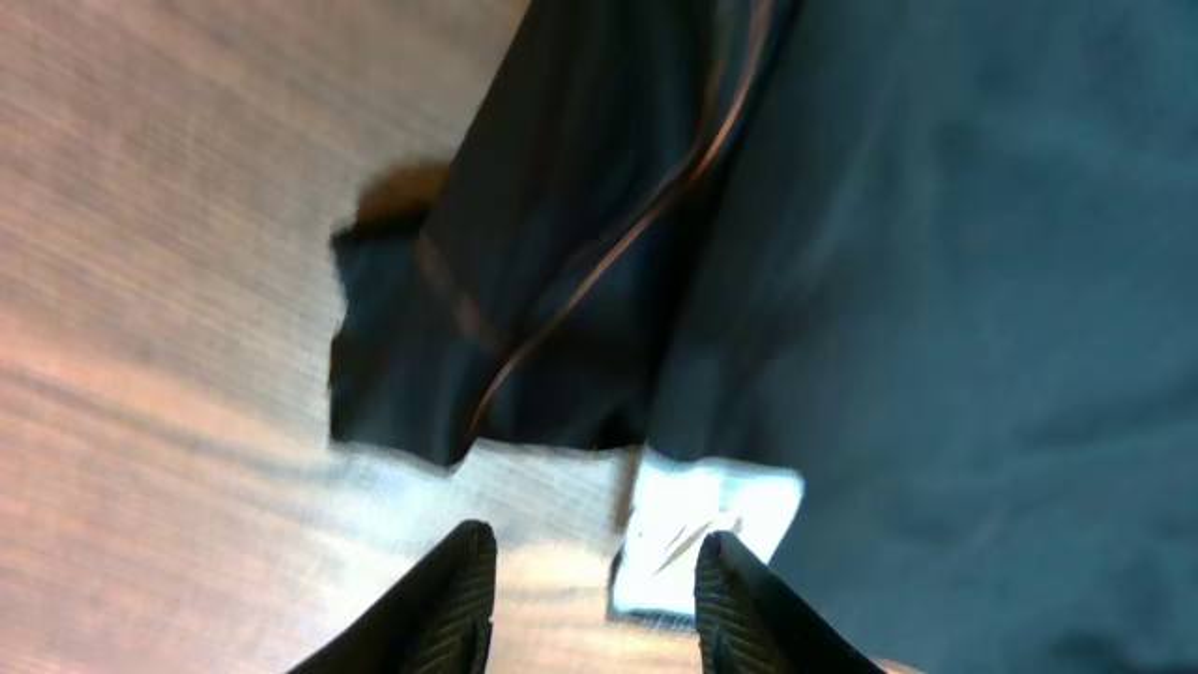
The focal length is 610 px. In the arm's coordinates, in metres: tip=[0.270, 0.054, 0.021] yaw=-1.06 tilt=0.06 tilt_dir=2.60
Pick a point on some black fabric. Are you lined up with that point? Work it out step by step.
Black fabric: at (888, 311)
Spot straight below the gripper: (605, 434)
Offset right in the image ≈ 0.051 m
Offset up in the image ≈ 0.028 m
Image right, in the arm's axes = (cos(yaw), sin(yaw)) = (cos(-1.06), sin(-1.06)) = (0.489, -0.872)
Image up, in the arm's axes = (-sin(yaw), cos(yaw)) = (0.872, 0.489)
Move = offset right × image right + offset up × image up = 0.051 × (0.489, -0.872) + 0.028 × (0.872, 0.489) = (0.049, -0.031) m
Target = tip + move = (0.270, 0.054) + (0.049, -0.031) = (0.319, 0.023) m
Length of the move = √(0.049² + (-0.031)²) = 0.058 m
Lined up (within 0.02 m)? 0.058 ≥ 0.02, so no
